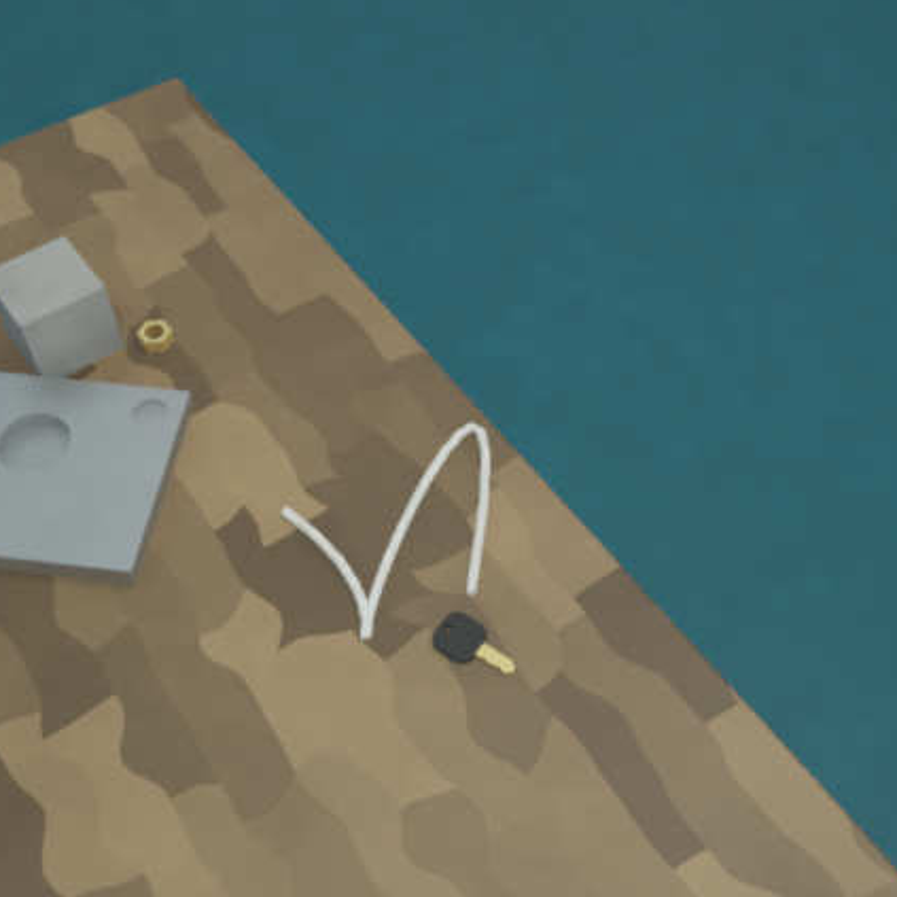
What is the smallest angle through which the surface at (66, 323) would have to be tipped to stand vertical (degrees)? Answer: 0
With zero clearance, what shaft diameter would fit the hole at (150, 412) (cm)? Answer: 1.8
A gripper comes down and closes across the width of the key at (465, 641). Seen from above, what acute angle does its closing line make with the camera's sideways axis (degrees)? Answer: 56
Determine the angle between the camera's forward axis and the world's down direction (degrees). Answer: 36
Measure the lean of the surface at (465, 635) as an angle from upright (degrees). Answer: 90
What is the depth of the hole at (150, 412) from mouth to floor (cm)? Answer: 0.3
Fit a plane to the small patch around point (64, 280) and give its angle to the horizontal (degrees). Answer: 0
